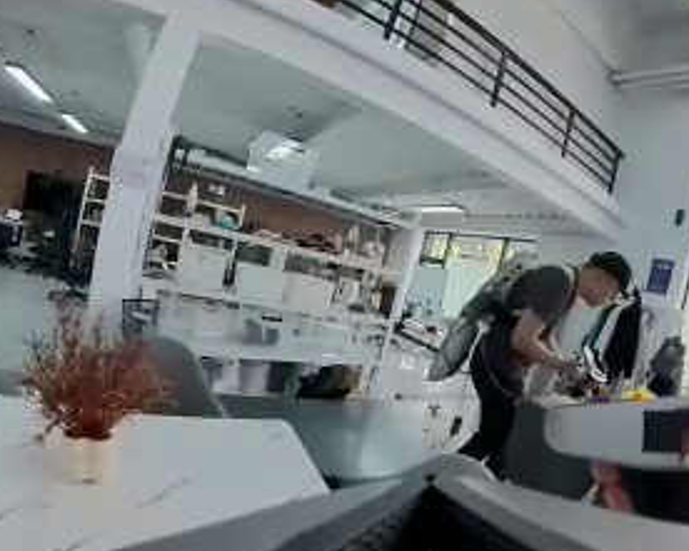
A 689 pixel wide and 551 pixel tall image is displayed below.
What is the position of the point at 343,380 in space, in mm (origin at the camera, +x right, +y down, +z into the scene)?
(-26, 916, 3248)

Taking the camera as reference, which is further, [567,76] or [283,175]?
[567,76]

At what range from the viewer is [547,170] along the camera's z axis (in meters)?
3.546

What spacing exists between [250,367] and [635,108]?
5628 mm

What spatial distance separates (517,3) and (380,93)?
7.466 ft

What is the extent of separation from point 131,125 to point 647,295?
517.0 centimetres

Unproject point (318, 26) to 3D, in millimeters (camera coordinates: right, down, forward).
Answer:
(-241, -1750, 2429)

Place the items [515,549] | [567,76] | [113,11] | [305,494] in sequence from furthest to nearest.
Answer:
[567,76], [113,11], [305,494], [515,549]

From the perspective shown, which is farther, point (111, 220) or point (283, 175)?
point (283, 175)

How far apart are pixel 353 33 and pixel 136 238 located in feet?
6.656

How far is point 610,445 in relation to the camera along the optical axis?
15.7cm

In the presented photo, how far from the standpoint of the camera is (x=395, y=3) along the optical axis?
2992mm

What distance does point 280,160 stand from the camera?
272.0cm

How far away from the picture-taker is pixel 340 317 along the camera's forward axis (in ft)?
9.807

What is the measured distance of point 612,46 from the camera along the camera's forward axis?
373.0 centimetres

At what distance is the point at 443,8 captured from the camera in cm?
300.1

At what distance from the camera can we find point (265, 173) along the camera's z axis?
2.709m

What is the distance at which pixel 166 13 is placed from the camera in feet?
6.871

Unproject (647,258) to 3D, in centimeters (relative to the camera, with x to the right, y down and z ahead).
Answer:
(360.0, -24.5, 360.7)

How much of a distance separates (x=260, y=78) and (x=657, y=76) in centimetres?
474.7

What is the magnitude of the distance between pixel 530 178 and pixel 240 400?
339.1 cm

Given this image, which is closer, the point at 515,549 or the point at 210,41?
the point at 515,549

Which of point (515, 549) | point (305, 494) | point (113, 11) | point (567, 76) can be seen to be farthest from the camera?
point (567, 76)
